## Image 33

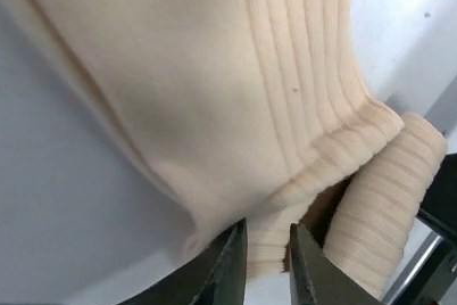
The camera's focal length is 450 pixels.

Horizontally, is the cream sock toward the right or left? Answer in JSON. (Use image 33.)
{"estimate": "right"}

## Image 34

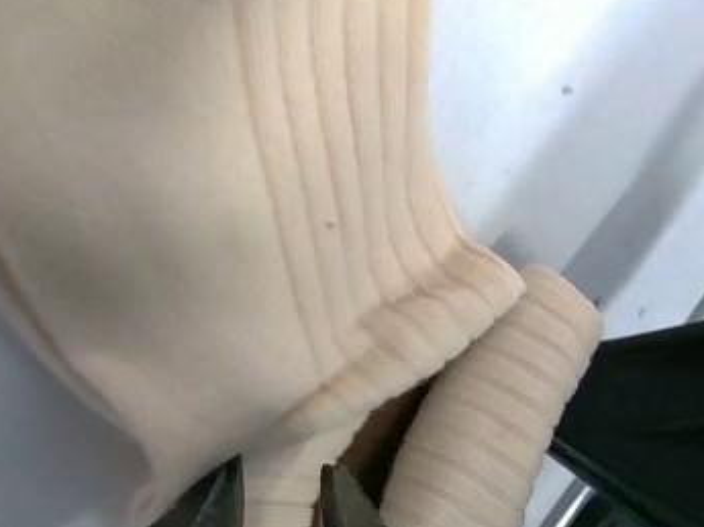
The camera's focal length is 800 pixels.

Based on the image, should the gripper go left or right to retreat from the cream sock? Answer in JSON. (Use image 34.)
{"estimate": "left"}

